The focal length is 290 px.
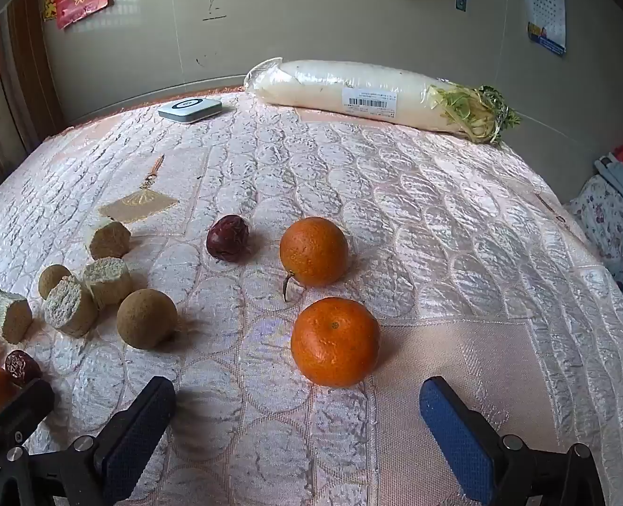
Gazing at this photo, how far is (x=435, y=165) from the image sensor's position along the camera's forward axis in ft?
0.810

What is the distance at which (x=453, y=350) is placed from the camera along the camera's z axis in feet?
0.390

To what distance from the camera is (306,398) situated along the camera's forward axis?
0.340 feet

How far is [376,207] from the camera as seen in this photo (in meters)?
0.195

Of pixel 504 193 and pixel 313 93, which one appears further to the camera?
pixel 313 93

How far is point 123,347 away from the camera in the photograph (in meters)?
0.113

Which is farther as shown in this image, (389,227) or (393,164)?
(393,164)

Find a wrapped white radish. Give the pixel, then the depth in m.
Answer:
(366,94), 0.287 m

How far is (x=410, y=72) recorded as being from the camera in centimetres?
27.8

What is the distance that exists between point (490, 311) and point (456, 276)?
29mm

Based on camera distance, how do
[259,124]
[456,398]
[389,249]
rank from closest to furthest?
1. [456,398]
2. [389,249]
3. [259,124]

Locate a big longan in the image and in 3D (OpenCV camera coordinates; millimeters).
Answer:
(147, 318), at (-68, 25, 104)

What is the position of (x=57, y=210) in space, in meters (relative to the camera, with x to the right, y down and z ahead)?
(-0.241, -0.054, 0.199)

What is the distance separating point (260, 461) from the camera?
84mm

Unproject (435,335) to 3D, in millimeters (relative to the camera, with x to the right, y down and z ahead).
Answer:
(59, 37, 125)

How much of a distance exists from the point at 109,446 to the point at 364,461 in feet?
0.286

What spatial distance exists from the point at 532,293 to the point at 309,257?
0.480 ft

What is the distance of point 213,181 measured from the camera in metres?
0.212

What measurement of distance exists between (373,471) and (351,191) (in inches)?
6.92
